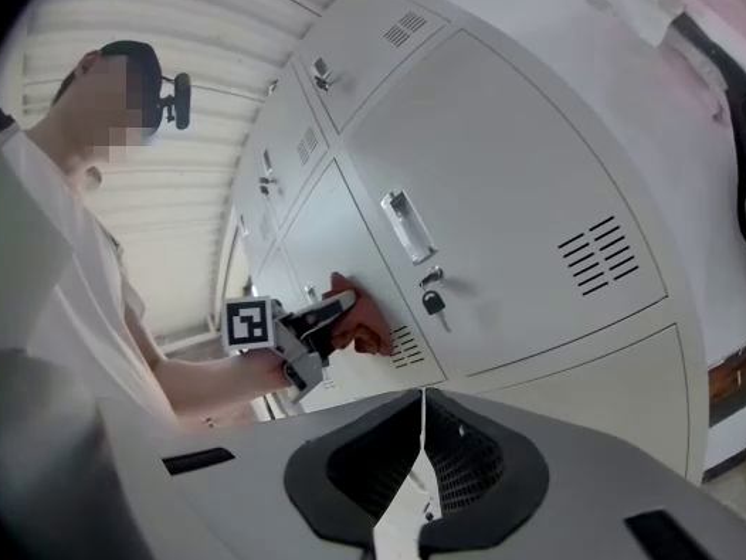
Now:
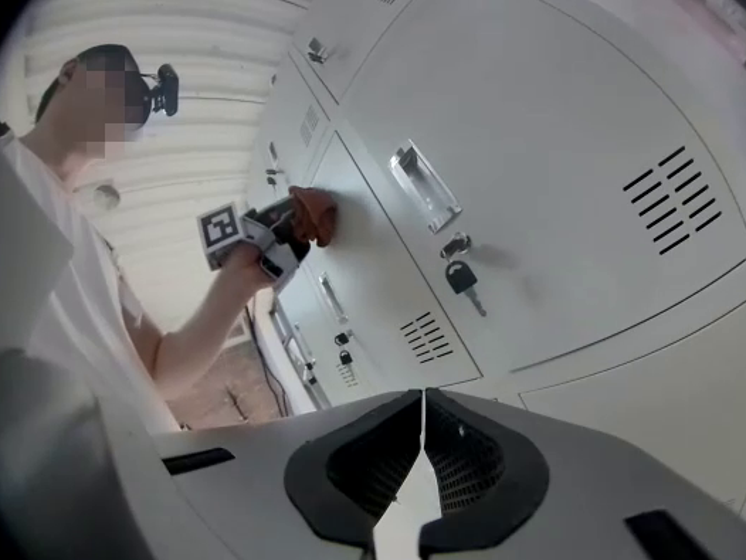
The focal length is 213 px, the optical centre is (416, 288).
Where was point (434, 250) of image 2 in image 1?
[414, 278]
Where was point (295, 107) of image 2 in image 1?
[295, 122]
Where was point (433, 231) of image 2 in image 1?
[414, 263]
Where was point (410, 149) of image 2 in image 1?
[401, 194]
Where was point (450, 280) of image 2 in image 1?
[425, 304]
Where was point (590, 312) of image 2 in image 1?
[528, 334]
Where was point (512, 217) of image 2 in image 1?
[475, 260]
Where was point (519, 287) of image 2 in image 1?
[477, 312]
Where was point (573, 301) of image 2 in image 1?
[516, 325]
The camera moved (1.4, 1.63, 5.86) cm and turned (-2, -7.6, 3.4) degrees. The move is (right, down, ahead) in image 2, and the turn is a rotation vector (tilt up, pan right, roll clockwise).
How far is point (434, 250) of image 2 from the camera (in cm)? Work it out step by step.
Match in image 1: (414, 278)
Lens distortion: small
With the camera's turn undone = (414, 278) rotated by (2, 7.6, -3.4) degrees = (442, 270)
Parallax in y = 270 - 250 = 20 px
Pixels from centre = 270 - 288 = -18 px
Depth = (focal length · move down - pixels from centre · move ahead) / parallax = (213 · 1.63 - (-18) · 5.86) / 20 = (347.19 - (-105.48)) / 20 = 452.67 / 20 = 22.6 cm
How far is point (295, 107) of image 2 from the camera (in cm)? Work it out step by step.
Match in image 1: (295, 122)
Lens distortion: too large to triangulate
Estimated depth ≈ 35.6 cm
